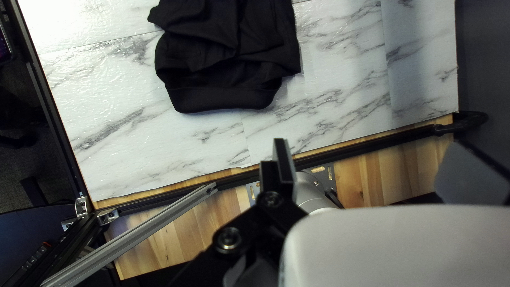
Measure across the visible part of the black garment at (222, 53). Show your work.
Actual span ≈ 25.1 cm
Opposite edges: (155, 57), (298, 49)
Span in pixels = √((298 − 155)² + (57 − 49)²) = 143 px
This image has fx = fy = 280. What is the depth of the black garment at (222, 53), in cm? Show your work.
Depth = focal length × actual span / span in pixels = 280 × 25.1 / 143 = 49.1 cm
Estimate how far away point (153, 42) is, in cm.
48.4
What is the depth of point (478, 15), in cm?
54.0
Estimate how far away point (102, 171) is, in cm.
51.2
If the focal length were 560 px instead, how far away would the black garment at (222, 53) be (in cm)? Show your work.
Depth = focal length × actual span / span in pixels = 560 × 25.1 / 143 = 98.3 cm
